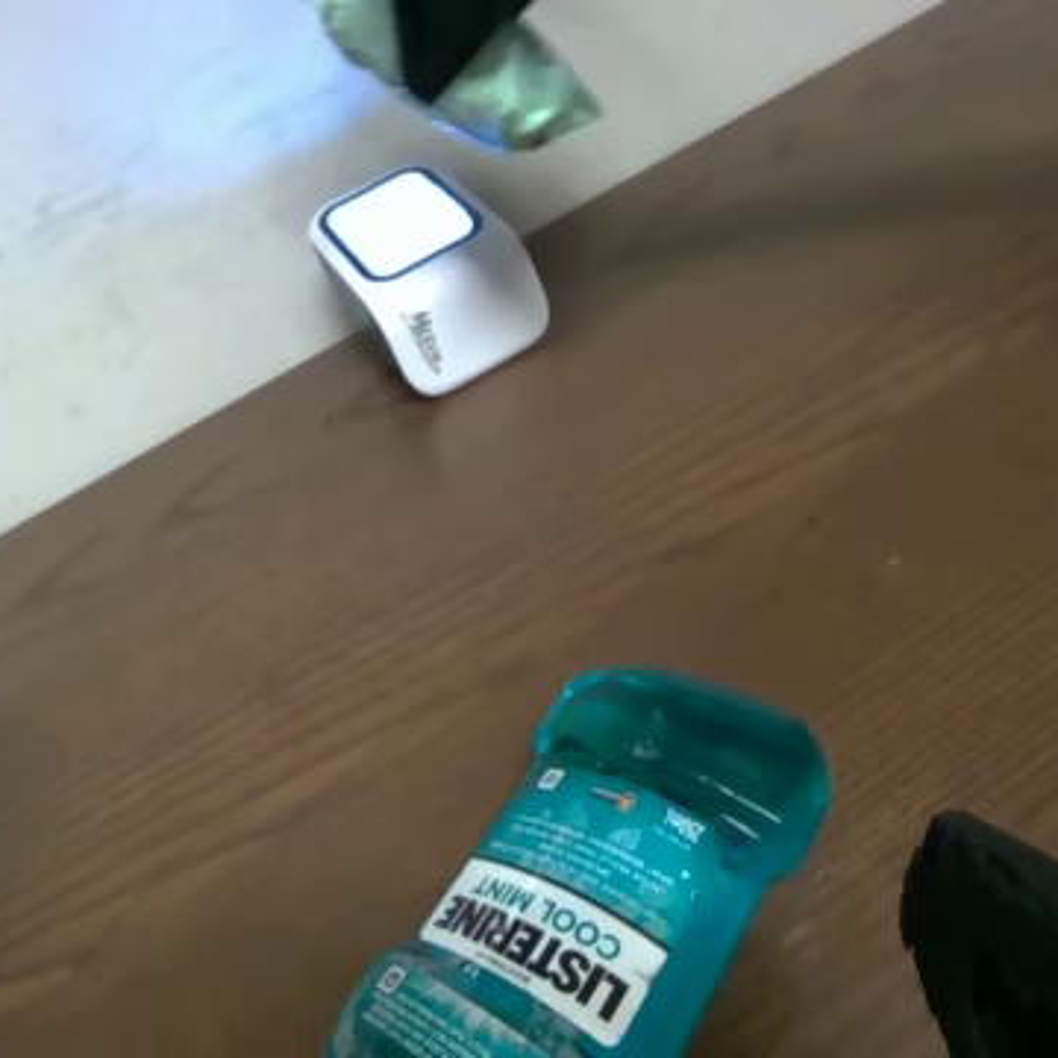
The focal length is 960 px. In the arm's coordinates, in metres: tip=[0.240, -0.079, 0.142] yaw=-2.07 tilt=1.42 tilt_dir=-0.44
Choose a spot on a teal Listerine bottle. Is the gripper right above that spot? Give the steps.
Teal Listerine bottle: at (595, 897)
Where the gripper would land: below the picture
Gap right in the picture ≈ -0.004 m
Gap up in the picture ≈ 0.072 m
Picture right, in the arm's axes = (cos(yaw), sin(yaw)) = (cos(-2.07), sin(-2.07)) = (-0.479, -0.878)
Picture up, in the arm's axes = (-sin(yaw), cos(yaw)) = (0.878, -0.479)
Move = gap right * picture right + gap up * picture up = -0.004 * (-0.479, -0.878) + 0.072 * (0.878, -0.479) = (0.065, -0.031) m
New position = tip + move = (0.240, -0.079) + (0.065, -0.031) = (0.305, -0.110) m
Length of the move = sqrt(0.065^2 + (-0.031)^2) = 0.072 m
Lined up (within 0.02 m)? 0.072 >= 0.02, so no
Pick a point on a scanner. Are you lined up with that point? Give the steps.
Scanner: at (427, 271)
Where the gripper would land: below the picture
Gap right in the picture ≈ -0.039 m
Gap up in the picture ≈ 0.417 m
Picture right, in the arm's axes = (cos(yaw), sin(yaw)) = (cos(-2.07), sin(-2.07)) = (-0.479, -0.878)
Picture up, in the arm's axes = (-sin(yaw), cos(yaw)) = (0.878, -0.479)
Move = gap right * picture right + gap up * picture up = -0.039 * (-0.479, -0.878) + 0.417 * (0.878, -0.479) = (0.385, -0.166) m
New position = tip + move = (0.240, -0.079) + (0.385, -0.166) = (0.625, -0.245) m
Length of the move = sqrt(0.385^2 + (-0.166)^2) = 0.419 m
Lined up (within 0.02 m)? 0.419 >= 0.02, so no
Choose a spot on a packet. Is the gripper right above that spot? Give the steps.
Packet: at (492, 74)
Where the gripper would land: below the picture
Gap right in the picture ≈ 0.023 m
Gap up in the picture ≈ 0.329 m
Picture right, in the arm's axes = (cos(yaw), sin(yaw)) = (cos(-2.07), sin(-2.07)) = (-0.479, -0.878)
Picture up, in the arm's axes = (-sin(yaw), cos(yaw)) = (0.878, -0.479)
Move = gap right * picture right + gap up * picture up = 0.023 * (-0.479, -0.878) + 0.329 * (0.878, -0.479) = (0.278, -0.178) m
New position = tip + move = (0.240, -0.079) + (0.278, -0.178) = (0.518, -0.257) m
Length of the move = sqrt(0.278^2 + (-0.178)^2) = 0.330 m
Lined up (within 0.02 m)? 0.330 >= 0.02, so no
